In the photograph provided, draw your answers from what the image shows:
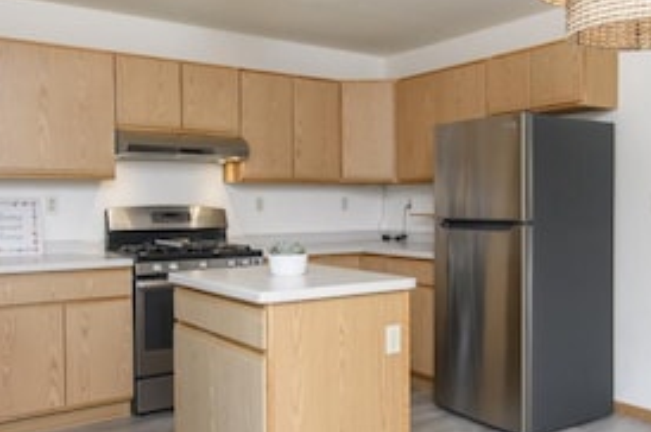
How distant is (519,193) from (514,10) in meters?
1.46

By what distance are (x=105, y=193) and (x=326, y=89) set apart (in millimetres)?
1624

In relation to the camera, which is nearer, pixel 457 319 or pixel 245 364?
pixel 245 364

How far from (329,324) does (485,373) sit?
4.45 feet

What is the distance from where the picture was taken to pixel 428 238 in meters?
5.39

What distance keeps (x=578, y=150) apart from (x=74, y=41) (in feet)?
10.2

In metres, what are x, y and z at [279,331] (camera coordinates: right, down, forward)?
(-0.14, 0.41, 2.51)

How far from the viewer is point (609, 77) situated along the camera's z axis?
364 cm

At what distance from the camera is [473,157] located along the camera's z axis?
3688 millimetres

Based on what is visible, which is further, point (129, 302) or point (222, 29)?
point (222, 29)

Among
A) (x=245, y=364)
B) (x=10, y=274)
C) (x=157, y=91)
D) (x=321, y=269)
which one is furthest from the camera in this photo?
(x=157, y=91)

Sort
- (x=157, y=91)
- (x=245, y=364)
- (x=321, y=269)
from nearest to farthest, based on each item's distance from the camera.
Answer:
(x=245, y=364)
(x=321, y=269)
(x=157, y=91)

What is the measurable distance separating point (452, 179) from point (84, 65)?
2206 millimetres

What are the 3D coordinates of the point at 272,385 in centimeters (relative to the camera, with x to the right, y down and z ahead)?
(-17, 60, 251)

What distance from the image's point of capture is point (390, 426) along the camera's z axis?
2.75 m

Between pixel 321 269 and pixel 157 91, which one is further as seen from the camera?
pixel 157 91

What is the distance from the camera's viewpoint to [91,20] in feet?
15.3

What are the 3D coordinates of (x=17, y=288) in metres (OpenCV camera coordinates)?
(-1.49, 0.37, 3.82)

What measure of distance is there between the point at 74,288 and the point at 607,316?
287cm

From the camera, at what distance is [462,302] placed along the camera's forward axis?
375cm

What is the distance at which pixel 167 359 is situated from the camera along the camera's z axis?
163 inches

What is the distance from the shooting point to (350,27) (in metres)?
4.84

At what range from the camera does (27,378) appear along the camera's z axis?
3.84 meters
